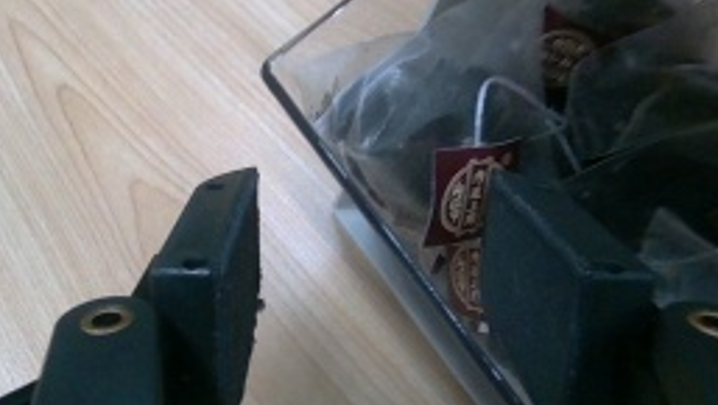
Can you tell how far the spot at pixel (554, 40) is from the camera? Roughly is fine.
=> Approx. 14 cm
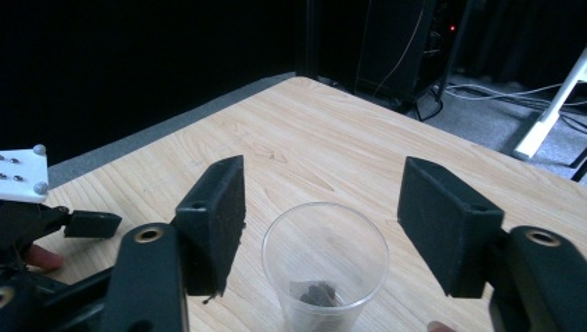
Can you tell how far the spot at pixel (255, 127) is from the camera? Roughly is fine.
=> Approx. 43 cm
